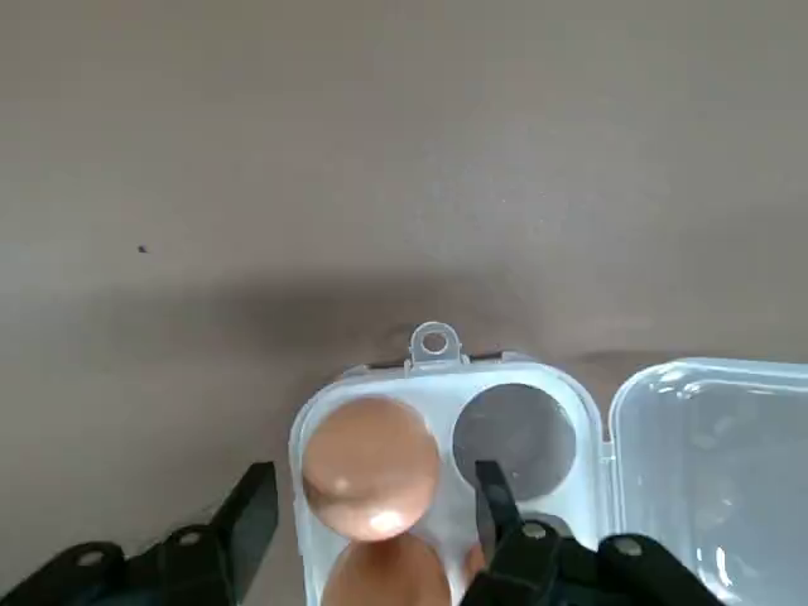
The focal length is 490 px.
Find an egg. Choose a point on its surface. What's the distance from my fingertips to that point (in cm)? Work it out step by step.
Where the fingertips would meet: at (378, 476), depth ≈ 15.6 cm
Egg: at (371, 460), depth ≈ 14.3 cm
Ahead = object depth - fingertip depth = 14.3 - 15.6 = -1.3 cm
Right of the fingertips ≈ -0.1 cm
Down from the fingertips ≈ -0.9 cm
Straight-line distance = √(ahead² + right² + down²) = √((-1.3)² + (-0.1)² + (-0.9)²) = 1.6 cm
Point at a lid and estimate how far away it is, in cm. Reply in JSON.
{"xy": [711, 432], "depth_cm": 16.0}
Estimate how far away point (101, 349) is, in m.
0.194
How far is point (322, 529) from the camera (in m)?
0.163
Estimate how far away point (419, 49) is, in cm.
18.5
